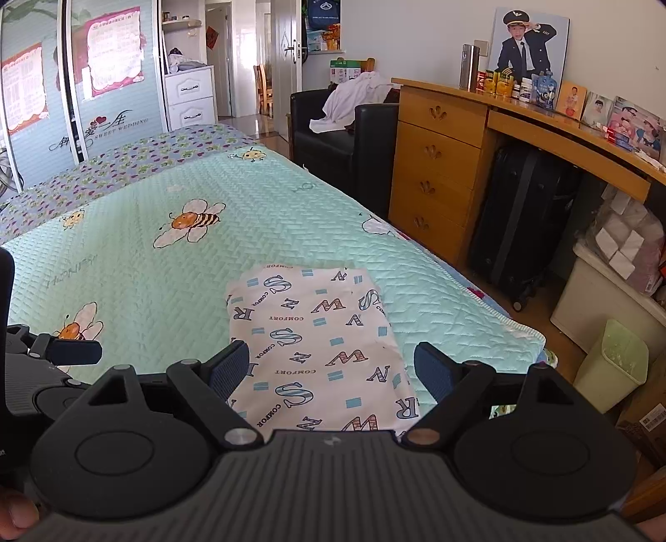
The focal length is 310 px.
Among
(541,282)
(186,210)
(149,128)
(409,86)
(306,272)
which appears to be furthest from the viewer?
(149,128)

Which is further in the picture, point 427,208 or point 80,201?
point 427,208

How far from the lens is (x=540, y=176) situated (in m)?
0.79

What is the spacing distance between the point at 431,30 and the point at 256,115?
3409 mm

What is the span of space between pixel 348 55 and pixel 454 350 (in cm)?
239.5

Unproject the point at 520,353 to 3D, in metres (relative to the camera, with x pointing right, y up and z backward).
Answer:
(0.222, -0.096, -0.313)

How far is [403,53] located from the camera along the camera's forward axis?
1538 millimetres

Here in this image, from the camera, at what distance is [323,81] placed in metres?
2.17

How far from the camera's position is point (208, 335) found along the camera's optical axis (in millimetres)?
351

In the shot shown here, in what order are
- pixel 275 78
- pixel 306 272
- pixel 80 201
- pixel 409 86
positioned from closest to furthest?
pixel 306 272, pixel 80 201, pixel 409 86, pixel 275 78

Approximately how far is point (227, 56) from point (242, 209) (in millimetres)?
4520

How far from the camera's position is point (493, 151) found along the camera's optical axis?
0.91 metres

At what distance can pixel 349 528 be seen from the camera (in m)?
0.03

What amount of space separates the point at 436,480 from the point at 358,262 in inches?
16.12

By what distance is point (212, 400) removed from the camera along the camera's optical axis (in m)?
0.07

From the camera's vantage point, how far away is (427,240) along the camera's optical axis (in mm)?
1299

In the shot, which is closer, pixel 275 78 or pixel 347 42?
pixel 347 42

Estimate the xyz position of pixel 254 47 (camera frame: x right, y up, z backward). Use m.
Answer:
(-1.216, 3.394, -3.691)

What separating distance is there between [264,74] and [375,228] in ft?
15.22

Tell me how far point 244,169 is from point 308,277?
51.6 cm

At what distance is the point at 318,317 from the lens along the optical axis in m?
0.35

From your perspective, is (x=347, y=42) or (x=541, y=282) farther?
(x=347, y=42)

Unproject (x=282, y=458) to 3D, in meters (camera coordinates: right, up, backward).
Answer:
(-0.010, -0.034, -0.049)
